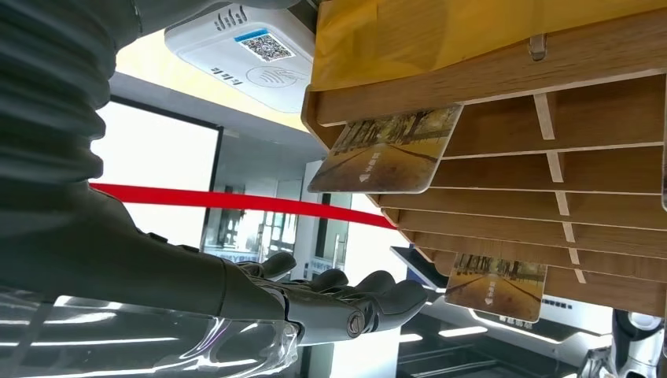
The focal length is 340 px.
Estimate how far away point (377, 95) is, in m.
0.139
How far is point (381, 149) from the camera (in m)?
0.125
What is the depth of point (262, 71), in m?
0.201
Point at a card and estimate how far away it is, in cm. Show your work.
Pixel: (494, 285)
Edges: (490, 312), (500, 258)
Size in the image = sqrt((500 - 490)^2 + (312 - 258)^2) = 55 px
Physical size ≈ 3.2 cm
Depth = focal length * physical size / size in the image = 340 * 3.2 / 55 = 19.8 cm
